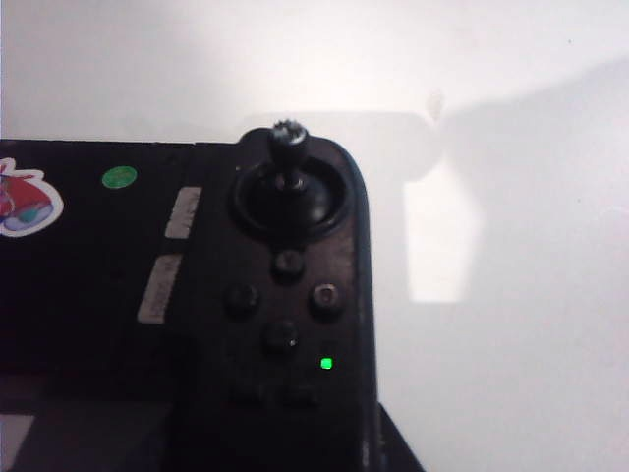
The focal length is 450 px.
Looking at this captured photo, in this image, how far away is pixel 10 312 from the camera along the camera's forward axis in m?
0.104

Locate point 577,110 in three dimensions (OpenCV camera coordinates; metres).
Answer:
(0.108, -0.052, 0.189)

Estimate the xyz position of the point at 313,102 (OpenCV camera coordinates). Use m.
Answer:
(-0.003, -0.056, 0.190)

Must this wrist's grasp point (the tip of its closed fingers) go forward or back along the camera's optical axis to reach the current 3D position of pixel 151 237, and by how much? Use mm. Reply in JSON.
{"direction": "forward", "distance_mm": 20}

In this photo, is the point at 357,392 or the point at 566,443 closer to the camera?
the point at 357,392

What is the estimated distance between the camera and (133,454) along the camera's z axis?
0.259 feet

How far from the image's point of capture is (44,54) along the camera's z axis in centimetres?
20.4

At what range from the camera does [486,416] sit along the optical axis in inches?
4.93

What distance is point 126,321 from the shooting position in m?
0.100

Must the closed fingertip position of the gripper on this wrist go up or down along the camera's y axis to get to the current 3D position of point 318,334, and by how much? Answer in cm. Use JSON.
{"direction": "up", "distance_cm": 1.8}

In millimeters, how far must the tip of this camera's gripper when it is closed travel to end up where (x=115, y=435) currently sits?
51

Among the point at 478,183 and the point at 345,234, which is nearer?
the point at 345,234

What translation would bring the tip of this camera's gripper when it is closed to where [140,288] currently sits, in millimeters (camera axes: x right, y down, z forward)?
(-34, -24, 10)

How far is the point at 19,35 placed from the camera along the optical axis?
21.1 centimetres

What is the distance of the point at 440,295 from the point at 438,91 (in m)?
0.097

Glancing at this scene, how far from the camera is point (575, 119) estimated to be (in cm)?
18.6

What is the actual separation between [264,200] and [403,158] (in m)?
0.087

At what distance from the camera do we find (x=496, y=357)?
134 millimetres

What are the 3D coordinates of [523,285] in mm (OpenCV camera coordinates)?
(66, 17, 146)

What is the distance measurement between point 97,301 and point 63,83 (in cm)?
13.5

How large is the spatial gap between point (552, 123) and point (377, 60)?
80 millimetres

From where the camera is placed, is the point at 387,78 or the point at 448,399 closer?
the point at 448,399

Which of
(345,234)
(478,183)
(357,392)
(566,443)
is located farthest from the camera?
(478,183)

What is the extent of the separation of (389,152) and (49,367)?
0.132 m

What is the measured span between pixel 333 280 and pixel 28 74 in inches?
7.36

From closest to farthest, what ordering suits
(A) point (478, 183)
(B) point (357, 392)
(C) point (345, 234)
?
(B) point (357, 392), (C) point (345, 234), (A) point (478, 183)

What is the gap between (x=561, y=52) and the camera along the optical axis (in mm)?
210
